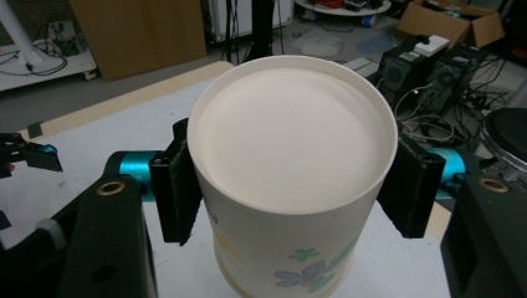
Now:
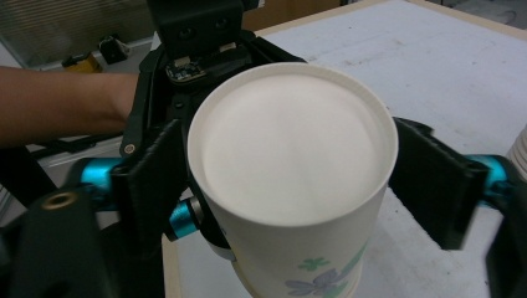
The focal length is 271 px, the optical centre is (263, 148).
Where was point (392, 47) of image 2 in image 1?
hidden
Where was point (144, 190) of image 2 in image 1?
on the gripper
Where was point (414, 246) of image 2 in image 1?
out of view
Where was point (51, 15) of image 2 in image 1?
out of view
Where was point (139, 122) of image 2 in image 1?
moved
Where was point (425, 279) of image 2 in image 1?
out of view
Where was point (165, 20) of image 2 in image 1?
out of view
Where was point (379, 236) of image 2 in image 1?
out of view
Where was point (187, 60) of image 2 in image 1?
out of view
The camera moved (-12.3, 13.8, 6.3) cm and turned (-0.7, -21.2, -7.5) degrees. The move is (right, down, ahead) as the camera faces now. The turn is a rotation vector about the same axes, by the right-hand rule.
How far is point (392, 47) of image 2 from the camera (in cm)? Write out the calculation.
Match in image 1: hidden, so can't triangulate
Estimated depth ≈ 41.5 cm
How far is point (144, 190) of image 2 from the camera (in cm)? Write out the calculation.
Match in image 1: it moves with the camera, so can't triangulate
Estimated depth ≈ 6.8 cm
